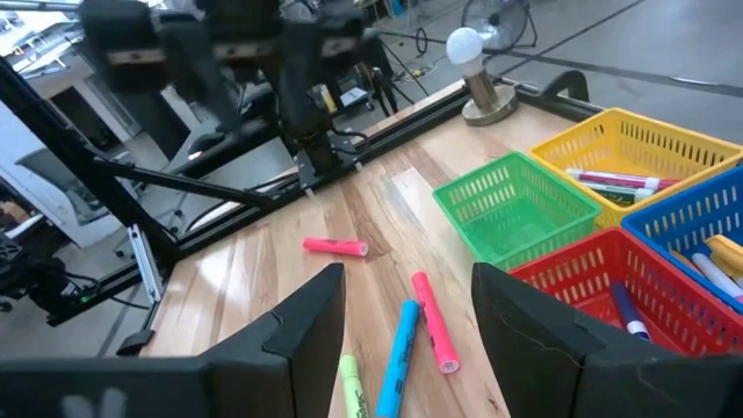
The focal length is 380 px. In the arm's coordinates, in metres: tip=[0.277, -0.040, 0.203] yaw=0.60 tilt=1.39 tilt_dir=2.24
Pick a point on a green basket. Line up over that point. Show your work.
Green basket: pixel (518, 203)
Spot straight below the gripper: below the image
Gap right in the image ~ 0.095 m
Gap up in the image ~ 0.304 m
Image right, in the arm's axes = (cos(yaw), sin(yaw)) = (cos(0.60), sin(0.60)) = (0.825, 0.565)
Image up, in the arm's axes = (-sin(yaw), cos(yaw)) = (-0.565, 0.825)
Move = gap right * image right + gap up * image up = 0.095 * (0.825, 0.565) + 0.304 * (-0.565, 0.825) = (-0.093, 0.304) m
Target = tip + move = (0.277, -0.040) + (-0.093, 0.304) = (0.184, 0.264) m
Distance to move = sqrt((-0.093)**2 + 0.304**2) = 0.318 m
Lined up to begin with (within 0.02 m)? 0.318 >= 0.02, so no
